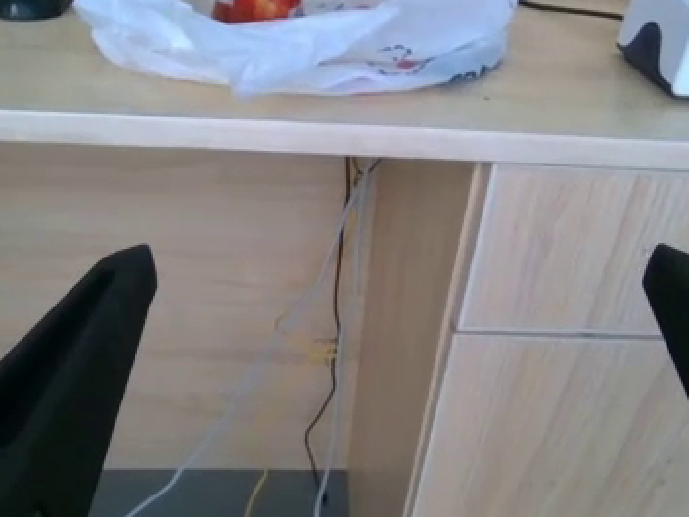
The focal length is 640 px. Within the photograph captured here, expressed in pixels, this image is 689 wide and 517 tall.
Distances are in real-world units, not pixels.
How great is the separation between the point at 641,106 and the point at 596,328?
16.2 cm

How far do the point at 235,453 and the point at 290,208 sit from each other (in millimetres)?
586

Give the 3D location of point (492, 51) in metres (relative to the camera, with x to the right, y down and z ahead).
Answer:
(0.102, -0.141, 0.442)

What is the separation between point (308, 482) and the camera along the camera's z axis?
1.21m

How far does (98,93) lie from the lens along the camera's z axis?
39.3cm

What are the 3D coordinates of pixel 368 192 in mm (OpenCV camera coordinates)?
(35, -88, 881)

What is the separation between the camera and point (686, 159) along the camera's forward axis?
1.268 ft

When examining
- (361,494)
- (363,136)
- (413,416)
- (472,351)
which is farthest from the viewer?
(361,494)

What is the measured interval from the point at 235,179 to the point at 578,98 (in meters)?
0.56

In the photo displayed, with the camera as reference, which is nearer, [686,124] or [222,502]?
[686,124]

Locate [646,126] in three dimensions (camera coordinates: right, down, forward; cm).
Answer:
(18.7, -8.1, 39.2)

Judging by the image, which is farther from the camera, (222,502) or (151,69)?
(222,502)

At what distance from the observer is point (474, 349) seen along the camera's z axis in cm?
48.1

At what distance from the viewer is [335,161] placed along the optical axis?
0.87 meters

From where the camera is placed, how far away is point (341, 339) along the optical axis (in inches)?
41.27

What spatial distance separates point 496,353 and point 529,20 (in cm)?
28.8

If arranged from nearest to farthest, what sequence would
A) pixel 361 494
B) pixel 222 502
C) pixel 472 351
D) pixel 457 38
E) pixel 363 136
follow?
pixel 363 136 → pixel 457 38 → pixel 472 351 → pixel 361 494 → pixel 222 502

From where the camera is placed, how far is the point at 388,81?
1.309 feet

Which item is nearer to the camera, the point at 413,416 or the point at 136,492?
the point at 413,416

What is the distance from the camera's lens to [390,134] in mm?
375

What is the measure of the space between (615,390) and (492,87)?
0.886ft

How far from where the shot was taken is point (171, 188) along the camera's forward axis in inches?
35.25

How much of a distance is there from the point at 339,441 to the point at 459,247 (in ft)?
2.77
